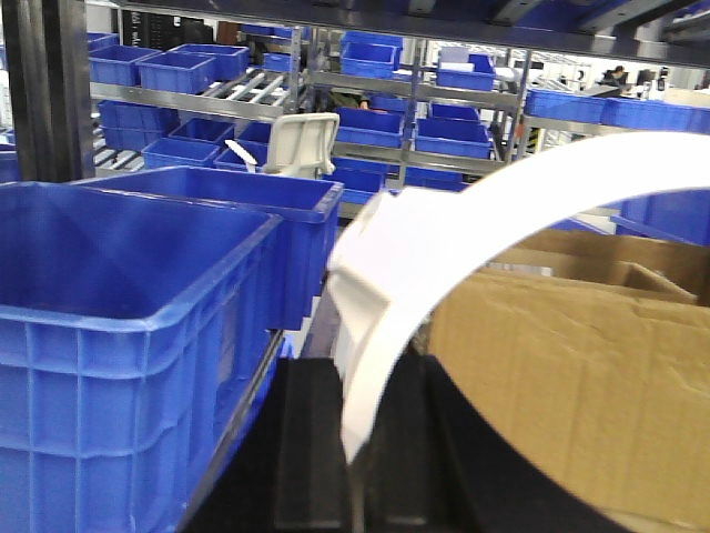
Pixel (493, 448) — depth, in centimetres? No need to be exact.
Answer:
Somewhere near 8 cm.
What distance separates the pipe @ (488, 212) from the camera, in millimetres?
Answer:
Around 104 mm.
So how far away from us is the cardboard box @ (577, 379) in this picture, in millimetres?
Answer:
The depth is 392 mm.
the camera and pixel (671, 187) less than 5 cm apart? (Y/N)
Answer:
N
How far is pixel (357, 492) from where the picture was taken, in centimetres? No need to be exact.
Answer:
Maybe 9 cm.
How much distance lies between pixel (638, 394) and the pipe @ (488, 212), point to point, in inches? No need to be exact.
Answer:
It comes to 14 in.
